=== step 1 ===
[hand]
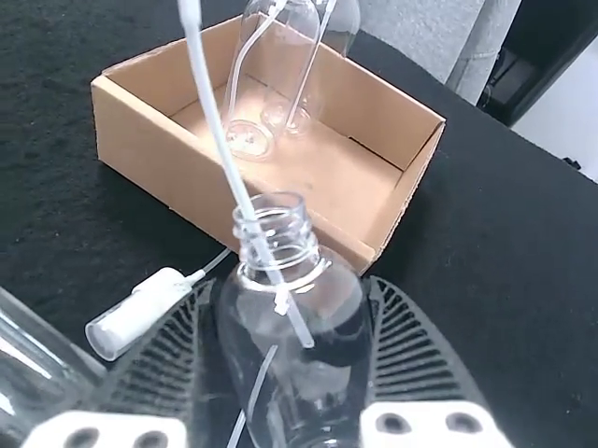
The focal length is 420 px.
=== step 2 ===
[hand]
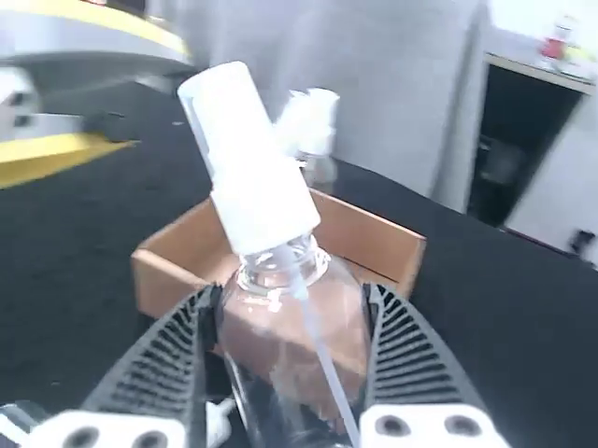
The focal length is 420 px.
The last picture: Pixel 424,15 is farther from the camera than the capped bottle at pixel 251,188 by 42.8 centimeters.
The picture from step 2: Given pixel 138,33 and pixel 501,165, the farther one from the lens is pixel 501,165.
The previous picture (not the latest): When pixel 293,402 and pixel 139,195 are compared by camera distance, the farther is pixel 139,195.
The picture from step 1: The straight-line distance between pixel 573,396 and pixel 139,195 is 26.8 centimeters.
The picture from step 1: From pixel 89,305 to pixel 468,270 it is 22.1 centimeters.
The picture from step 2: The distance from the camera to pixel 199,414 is 8.9 centimeters.
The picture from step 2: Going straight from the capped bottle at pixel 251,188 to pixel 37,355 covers 22.9 centimeters.
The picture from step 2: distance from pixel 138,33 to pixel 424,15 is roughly 48.7 centimeters
